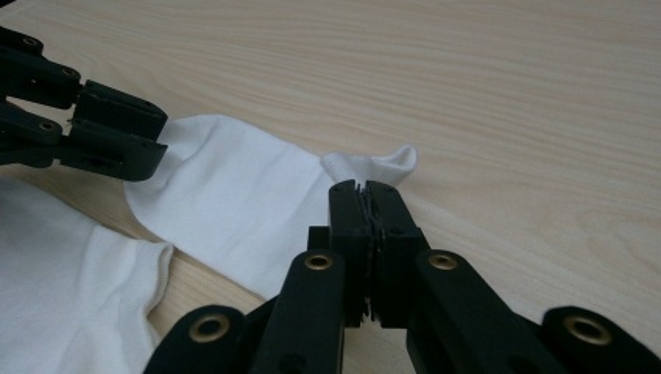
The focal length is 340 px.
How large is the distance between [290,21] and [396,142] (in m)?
0.170

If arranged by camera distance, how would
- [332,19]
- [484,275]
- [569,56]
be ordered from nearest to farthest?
[484,275] < [569,56] < [332,19]

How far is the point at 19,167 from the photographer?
0.705 feet

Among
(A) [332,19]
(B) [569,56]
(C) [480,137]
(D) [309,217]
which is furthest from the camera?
(A) [332,19]

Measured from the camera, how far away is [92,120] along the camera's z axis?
17.2 cm

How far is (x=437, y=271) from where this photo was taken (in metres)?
0.068

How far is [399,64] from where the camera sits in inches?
9.34

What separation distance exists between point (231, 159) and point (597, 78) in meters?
0.227

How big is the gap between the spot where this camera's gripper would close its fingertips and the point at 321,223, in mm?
51

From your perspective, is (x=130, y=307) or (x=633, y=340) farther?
(x=130, y=307)

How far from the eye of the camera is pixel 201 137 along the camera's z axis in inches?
7.95

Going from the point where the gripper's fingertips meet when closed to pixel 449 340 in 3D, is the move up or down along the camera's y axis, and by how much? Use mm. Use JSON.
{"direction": "down", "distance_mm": 19}

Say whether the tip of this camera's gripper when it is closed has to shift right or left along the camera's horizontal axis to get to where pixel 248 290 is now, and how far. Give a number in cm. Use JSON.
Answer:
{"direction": "left", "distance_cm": 4.3}

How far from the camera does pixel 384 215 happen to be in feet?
0.272

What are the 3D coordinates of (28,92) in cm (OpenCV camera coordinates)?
(-14.5, -4.5, 16.2)

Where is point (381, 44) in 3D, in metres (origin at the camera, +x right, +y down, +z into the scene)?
(0.039, -0.107, 0.255)

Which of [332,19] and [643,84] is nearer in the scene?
[643,84]

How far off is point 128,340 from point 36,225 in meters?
0.101

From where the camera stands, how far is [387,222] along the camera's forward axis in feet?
0.263

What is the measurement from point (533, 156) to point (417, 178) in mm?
63

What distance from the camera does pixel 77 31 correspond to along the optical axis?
1.065ft

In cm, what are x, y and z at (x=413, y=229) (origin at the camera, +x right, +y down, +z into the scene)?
(1.9, 1.0, 7.7)

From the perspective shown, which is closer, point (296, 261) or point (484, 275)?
point (296, 261)

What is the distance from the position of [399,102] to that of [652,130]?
133 mm

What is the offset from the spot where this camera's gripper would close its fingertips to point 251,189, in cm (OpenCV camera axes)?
(-5.0, -0.5, 6.6)

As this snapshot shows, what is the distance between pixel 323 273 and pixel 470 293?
27 millimetres

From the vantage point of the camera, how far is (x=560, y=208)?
0.156 metres
